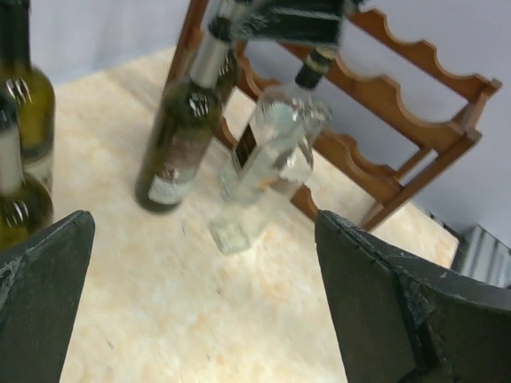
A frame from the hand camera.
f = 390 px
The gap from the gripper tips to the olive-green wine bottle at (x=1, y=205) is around 184 mm.
